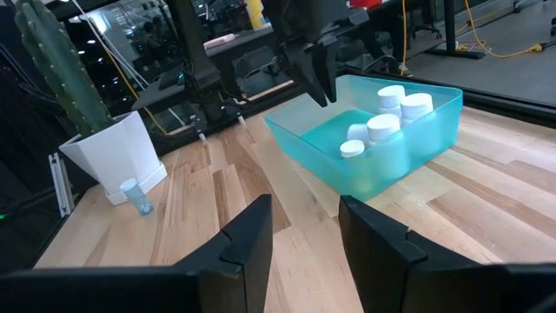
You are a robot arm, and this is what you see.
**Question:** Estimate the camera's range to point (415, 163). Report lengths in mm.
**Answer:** 341 mm.

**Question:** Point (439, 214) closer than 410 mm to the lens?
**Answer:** Yep.

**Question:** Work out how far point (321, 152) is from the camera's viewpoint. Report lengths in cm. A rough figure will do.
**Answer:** 34 cm.

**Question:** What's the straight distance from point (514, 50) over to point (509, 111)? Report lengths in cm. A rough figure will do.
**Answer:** 317 cm.

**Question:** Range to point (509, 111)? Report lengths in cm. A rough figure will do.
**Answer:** 37 cm.

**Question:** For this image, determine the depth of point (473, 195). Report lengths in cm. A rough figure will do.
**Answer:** 29 cm.

